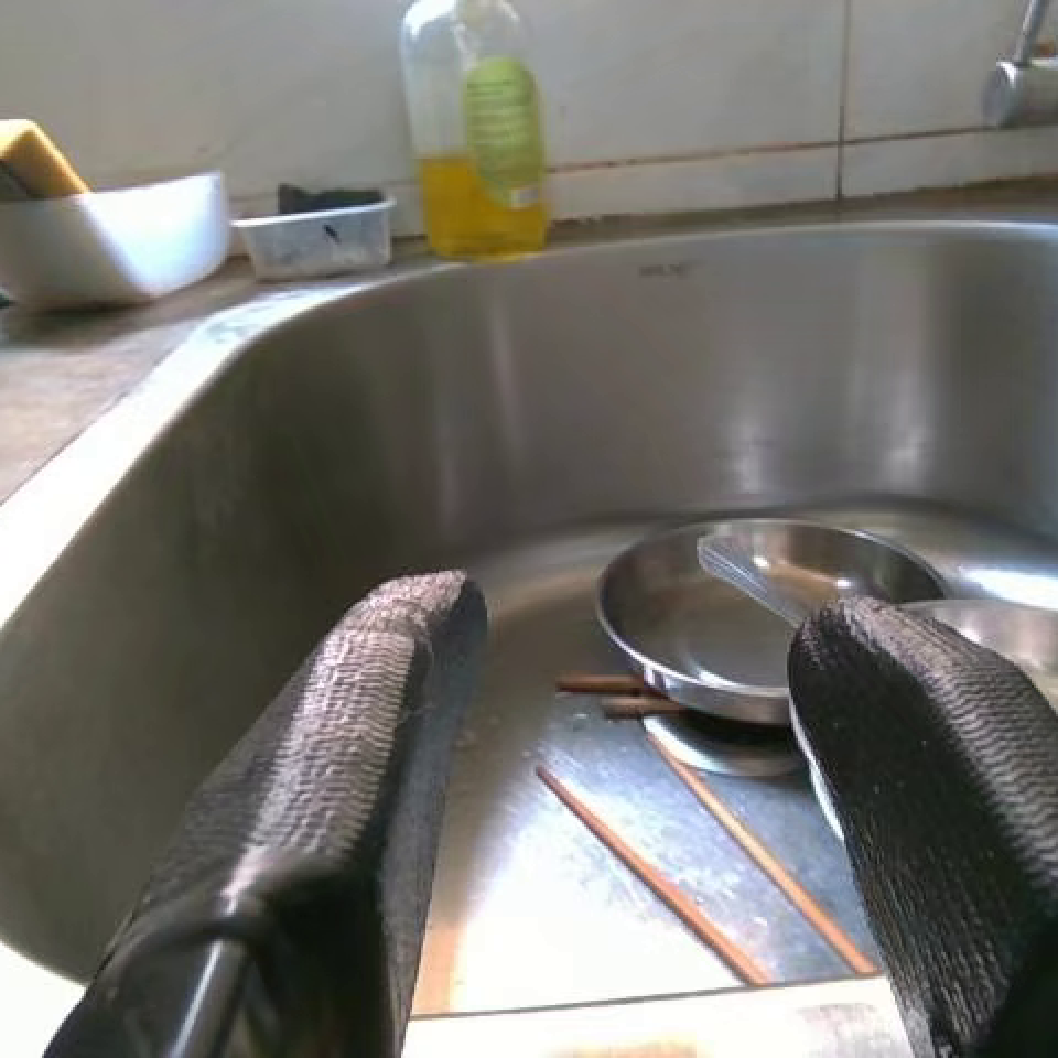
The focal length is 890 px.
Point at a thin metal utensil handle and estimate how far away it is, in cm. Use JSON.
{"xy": [728, 560], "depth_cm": 51.5}
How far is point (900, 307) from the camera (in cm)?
50.2
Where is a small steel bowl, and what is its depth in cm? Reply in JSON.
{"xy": [693, 638], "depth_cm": 47.6}
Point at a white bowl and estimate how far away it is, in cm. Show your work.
Position in the image: (135, 243)
Opposite edges: (84, 195), (98, 304)
Size in the image = sqrt((98 - 84)^2 + (304 - 195)^2) = 110 px
Actual size: about 5.4 cm
Depth = focal length * actual size / size in the image = 890 * 5.4 / 110 = 43.7 cm
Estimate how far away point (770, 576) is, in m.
0.524
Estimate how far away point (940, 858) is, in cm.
7.0
